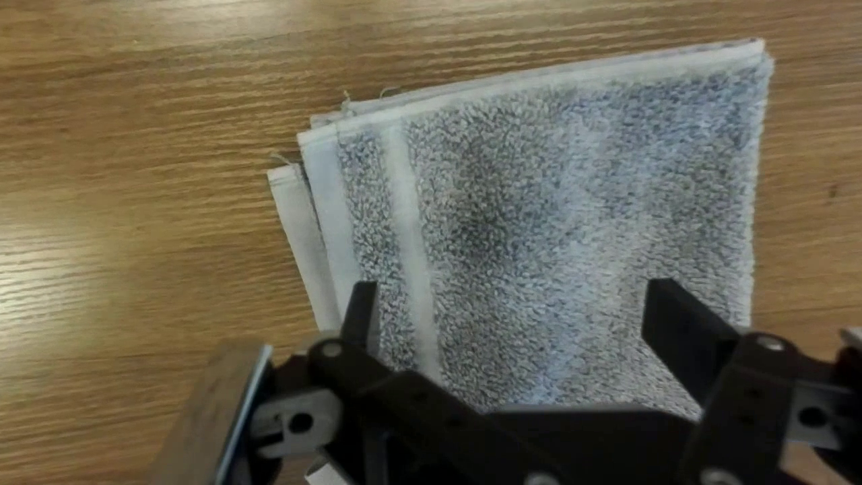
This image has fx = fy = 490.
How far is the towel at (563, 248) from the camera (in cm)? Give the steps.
True span ≈ 16.6 cm
Edge pixels: (333, 281), (751, 222)
Span in the image = √((751 − 333)² + (281 − 222)²) = 422 px
Distance from the camera = focal length × true span ÷ span in the image = 490 × 16.6 ÷ 422 = 19.3 cm
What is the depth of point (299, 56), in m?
0.184
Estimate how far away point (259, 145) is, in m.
0.192
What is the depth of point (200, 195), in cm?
19.7
